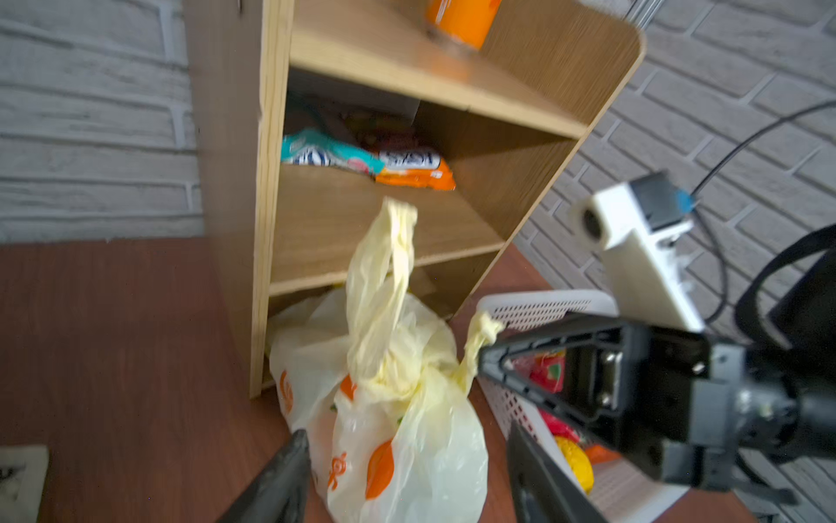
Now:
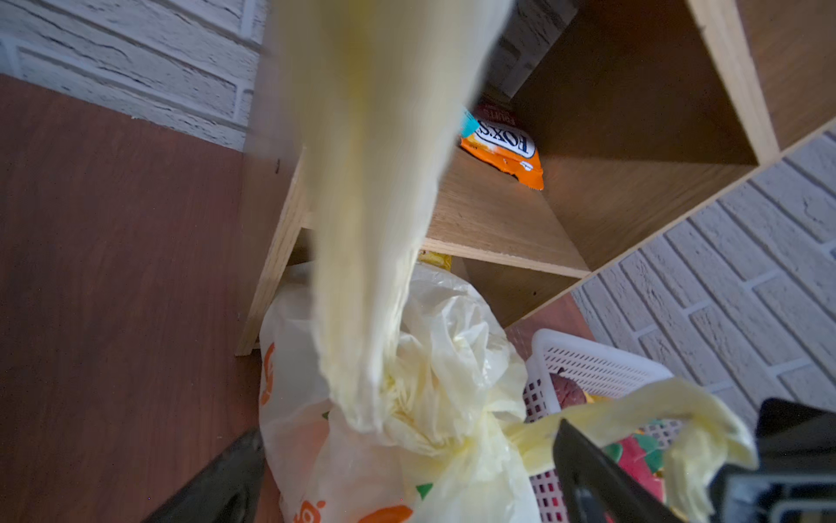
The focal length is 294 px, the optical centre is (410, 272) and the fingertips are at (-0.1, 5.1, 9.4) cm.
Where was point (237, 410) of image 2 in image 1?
[263, 435]
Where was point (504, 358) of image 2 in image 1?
[430, 329]
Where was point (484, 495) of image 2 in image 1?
[435, 409]
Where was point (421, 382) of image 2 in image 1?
[384, 360]
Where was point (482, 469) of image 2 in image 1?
[431, 395]
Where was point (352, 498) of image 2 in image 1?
[362, 444]
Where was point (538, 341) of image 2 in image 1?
[482, 307]
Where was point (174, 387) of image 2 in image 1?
[211, 435]
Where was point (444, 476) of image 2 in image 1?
[410, 408]
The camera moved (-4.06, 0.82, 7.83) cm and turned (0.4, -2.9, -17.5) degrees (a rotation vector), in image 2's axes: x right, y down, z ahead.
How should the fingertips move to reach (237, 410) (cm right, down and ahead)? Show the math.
Match in image 1: (263, 435)
Lens distortion: small, but non-square pixels can throw off triangulation
Depth by eye ≈ 23.2 cm
Right of the camera ≈ -13.6 cm
Down from the camera ≈ 10.2 cm
Offset = (right, down, depth) - fingertips = (-13.6, 10.2, 23.2) - (-0.1, 5.1, 9.4) = (-13.5, 5.1, 13.8) cm
Is that point where the fingertips would close? no
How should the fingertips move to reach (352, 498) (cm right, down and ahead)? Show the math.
Match in image 1: (362, 444)
Lens distortion: small
Corrected for the turn = (362, 444) rotated by (-0.4, 2.9, 17.5) degrees = (328, 425)
Parallax in y = 425 - 498 = -73 px
Pixels from centre = 425 - 272 = 153 px
Depth = (focal length · move down - pixels from centre · move ahead) / parallax = (294 · 0.82 - 153 · 7.83) / (-73) = (241.08 - 1197.99) / (-73) = -956.91 / (-73) = 13.1 cm
Right of the camera ≈ -2.6 cm
Down from the camera ≈ 9.4 cm
Offset = (right, down, depth) - fingertips = (-2.6, 9.4, 13.1) - (-0.1, 5.1, 9.4) = (-2.5, 4.3, 3.7) cm
Is that point where the fingertips would close? no
